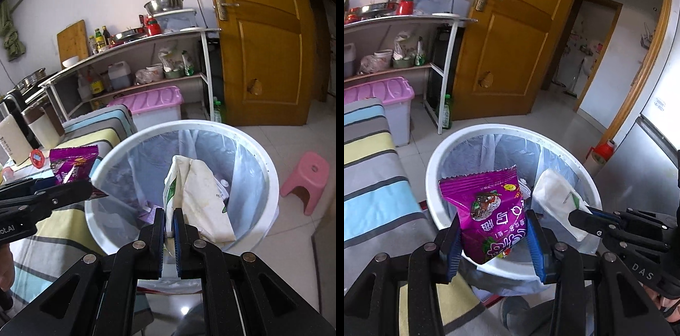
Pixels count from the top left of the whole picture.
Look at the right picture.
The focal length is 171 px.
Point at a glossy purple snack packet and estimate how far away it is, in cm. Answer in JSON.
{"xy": [491, 211], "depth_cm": 9.7}
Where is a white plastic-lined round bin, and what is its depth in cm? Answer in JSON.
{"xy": [438, 164], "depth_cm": 19.3}
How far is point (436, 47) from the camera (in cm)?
85.9
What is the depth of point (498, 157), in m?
0.321
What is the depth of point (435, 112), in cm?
109.8
